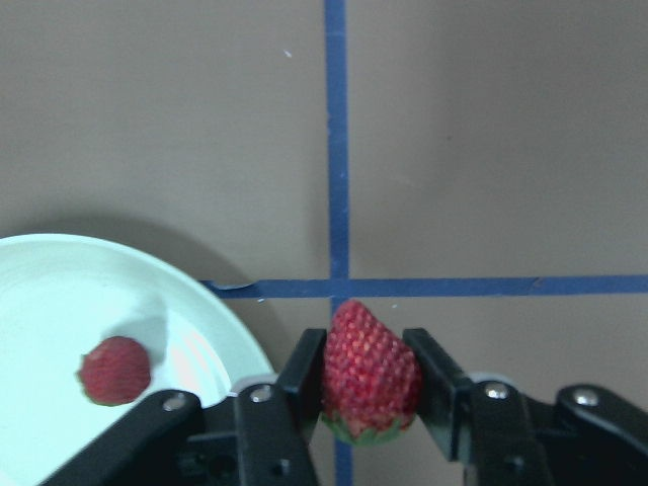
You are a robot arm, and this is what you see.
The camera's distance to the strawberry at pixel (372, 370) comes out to five inches.
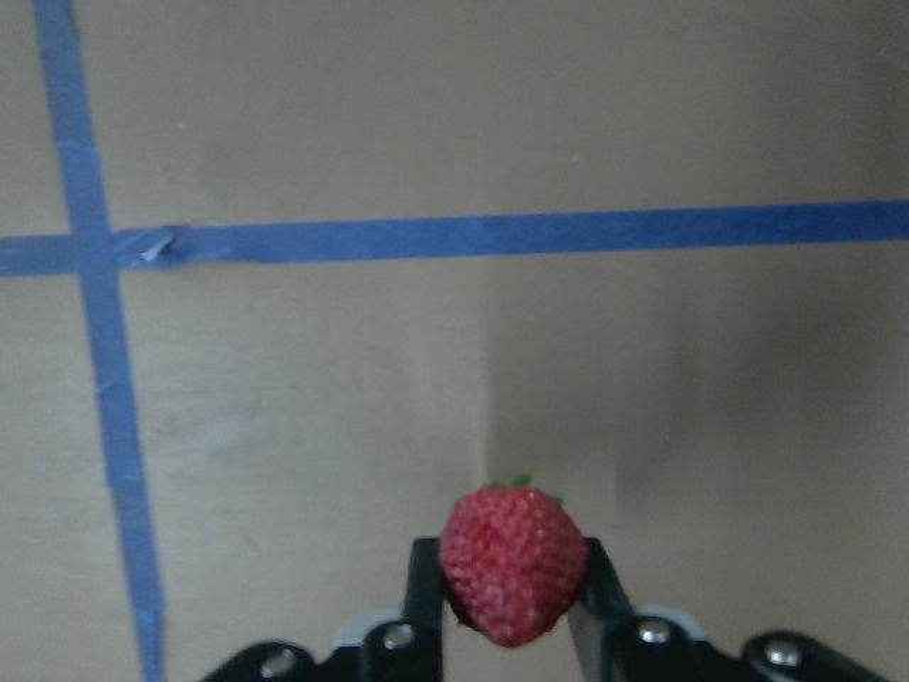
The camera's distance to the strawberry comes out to five inches.
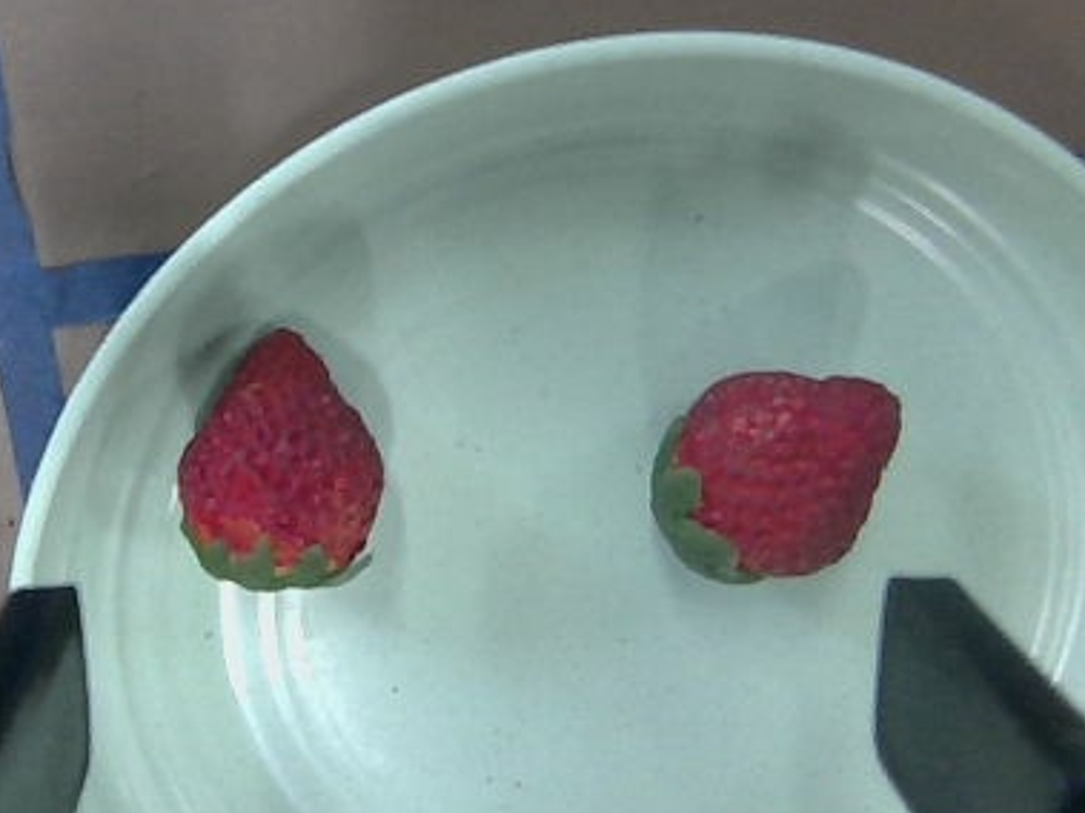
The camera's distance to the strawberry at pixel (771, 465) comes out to eight inches.
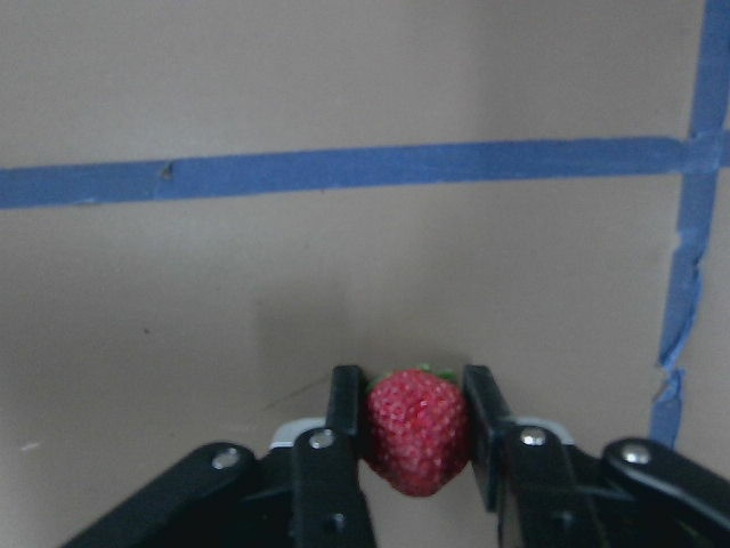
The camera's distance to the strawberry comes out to five inches.
